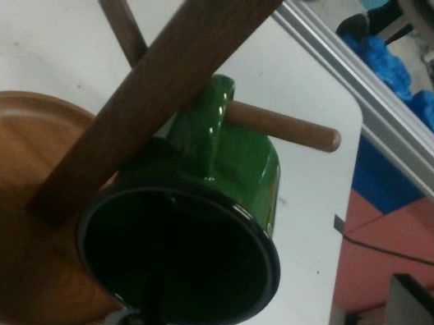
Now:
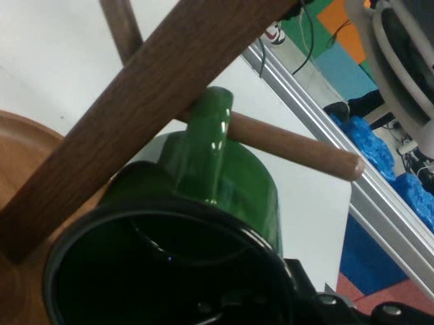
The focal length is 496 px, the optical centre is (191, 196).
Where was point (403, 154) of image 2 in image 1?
[427, 62]
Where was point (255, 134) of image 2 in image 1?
[248, 119]
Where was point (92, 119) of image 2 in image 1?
[108, 114]
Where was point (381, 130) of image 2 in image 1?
[404, 37]
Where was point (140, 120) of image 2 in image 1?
[149, 114]
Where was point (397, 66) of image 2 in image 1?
out of view
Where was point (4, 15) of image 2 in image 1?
out of view
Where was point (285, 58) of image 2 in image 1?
out of view
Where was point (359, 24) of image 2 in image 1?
out of view
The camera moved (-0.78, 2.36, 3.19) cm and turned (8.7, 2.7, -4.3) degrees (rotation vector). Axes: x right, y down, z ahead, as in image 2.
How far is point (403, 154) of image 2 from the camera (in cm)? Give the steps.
Match in image 1: (427, 62)
Lens distortion: small
With the camera's turn undone = (427, 62) rotated by (-8.7, -2.7, 4.3) degrees = (399, 158)
Shift in x = 399 − 403 = -4 px, too small to triangulate
Depth ≈ 266.3 cm
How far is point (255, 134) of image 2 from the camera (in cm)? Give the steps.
Match in image 1: (248, 119)
Lens distortion: small
With the camera's turn undone = (248, 119) rotated by (-8.7, -2.7, 4.3) degrees = (227, 199)
Shift in y = 199 − 134 = 65 px
Pixels from centre = 199 − 196 = 3 px
Depth = (focal length × move down − pixels from centre × move ahead) ÷ shift = (496 × 2.36 − 3 × 3.19) ÷ 65 = (1170.56 − 9.57) ÷ 65 = 1160.99 ÷ 65 = 17.9 cm
